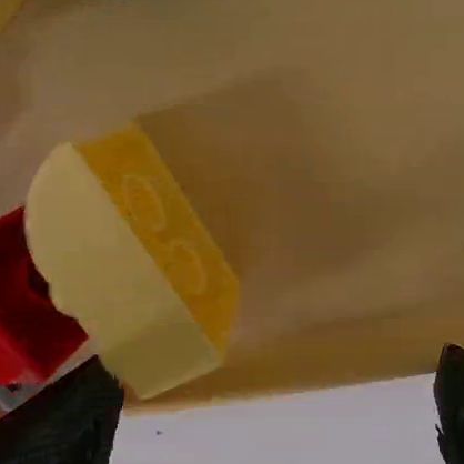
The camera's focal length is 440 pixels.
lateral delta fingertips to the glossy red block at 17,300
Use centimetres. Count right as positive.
-5.2
